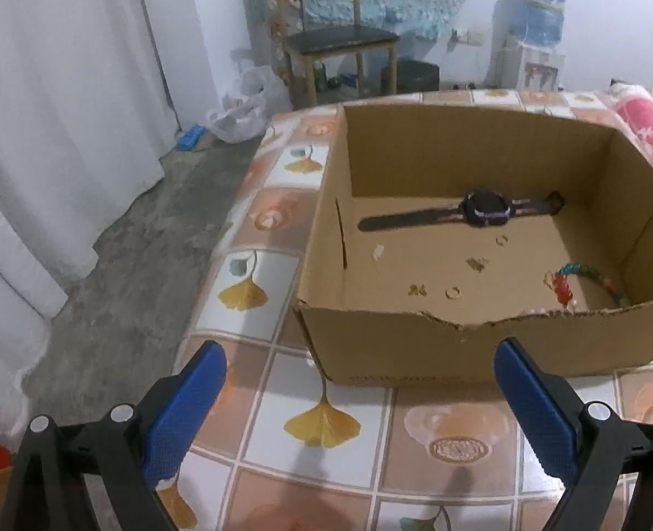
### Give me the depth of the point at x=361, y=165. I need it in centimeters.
Around 32.8 centimeters.

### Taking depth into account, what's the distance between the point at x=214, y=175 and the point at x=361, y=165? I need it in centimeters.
Around 104.9 centimeters.

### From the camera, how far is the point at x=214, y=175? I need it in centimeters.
Around 123.2 centimeters.

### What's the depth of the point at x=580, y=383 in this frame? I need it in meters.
Around 0.196 meters.

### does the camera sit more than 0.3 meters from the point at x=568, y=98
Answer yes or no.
Yes.

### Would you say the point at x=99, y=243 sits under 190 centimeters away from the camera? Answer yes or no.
Yes.

